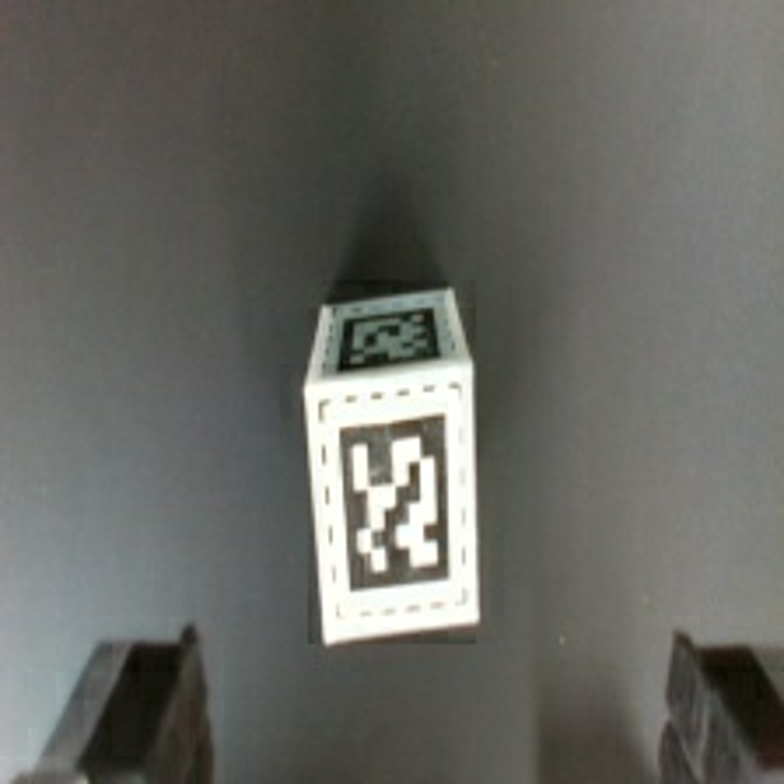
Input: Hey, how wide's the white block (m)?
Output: 0.030m
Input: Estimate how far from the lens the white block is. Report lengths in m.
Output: 0.098m
